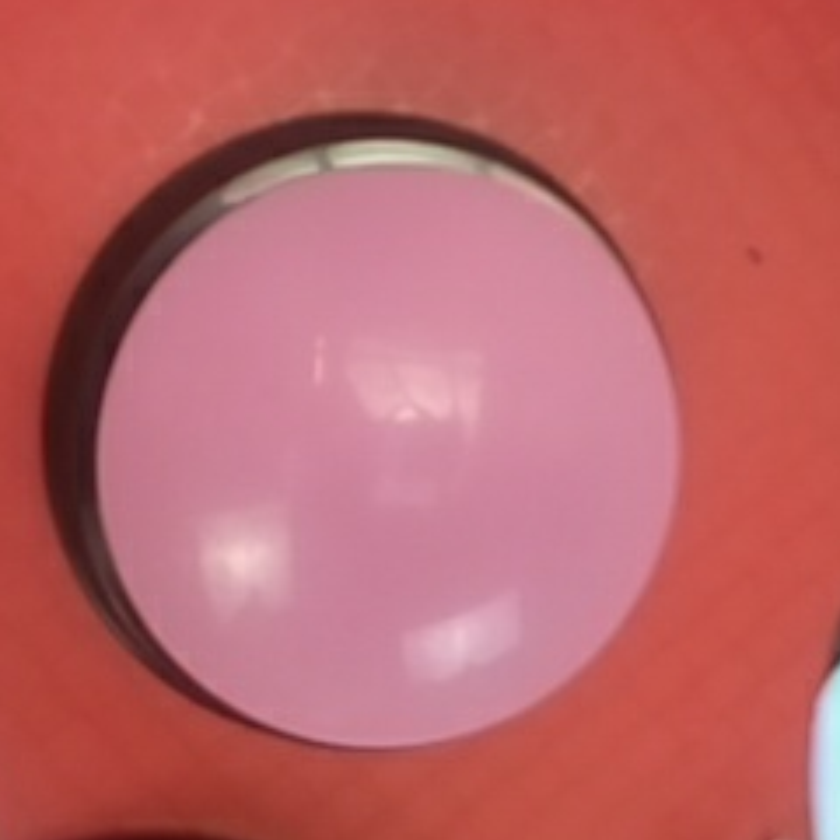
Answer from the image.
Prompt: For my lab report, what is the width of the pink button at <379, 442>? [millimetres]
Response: 78 millimetres

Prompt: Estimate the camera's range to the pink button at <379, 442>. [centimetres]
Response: 13.5 centimetres

